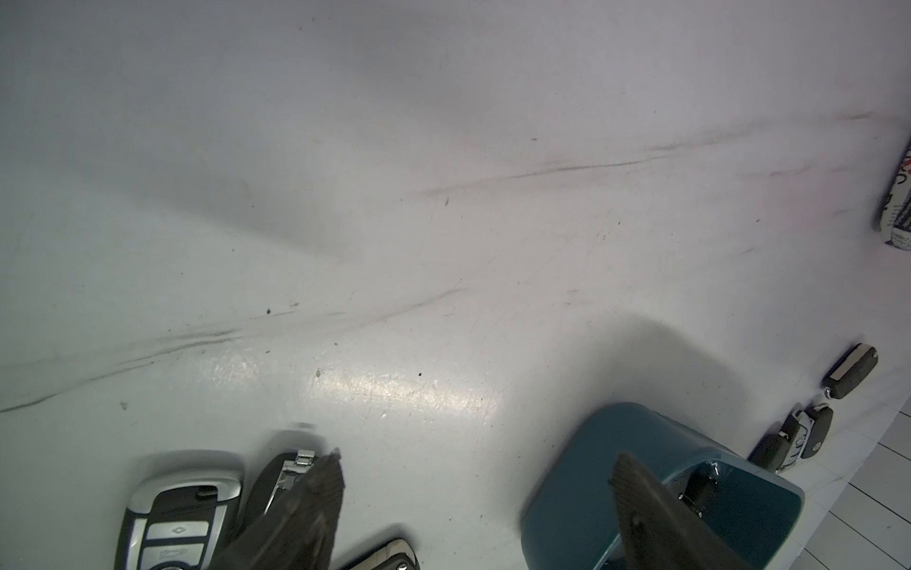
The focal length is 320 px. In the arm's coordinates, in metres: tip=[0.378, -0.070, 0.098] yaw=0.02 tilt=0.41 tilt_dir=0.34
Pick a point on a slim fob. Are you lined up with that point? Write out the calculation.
Slim fob: pixel (181, 509)
Where the gripper would land: (405, 335)
Gap right in the image: about -0.105 m
Gap up in the image: about -0.055 m
Image right, in the arm's axes = (cos(yaw), sin(yaw)) = (cos(0.02), sin(0.02)) = (1.000, 0.020)
Image up, in the arm's axes = (-sin(yaw), cos(yaw)) = (-0.020, 1.000)
Move = gap right * image right + gap up * image up = -0.105 * (1.000, 0.020) + (-0.055) * (-0.020, 1.000) = (-0.104, -0.057) m
Target = tip + move = (0.378, -0.070) + (-0.104, -0.057) = (0.274, -0.127) m
Distance to move = sqrt((-0.104)^2 + (-0.057)^2) = 0.119 m
Lined up (within 0.02 m)? 0.119 >= 0.02, so no
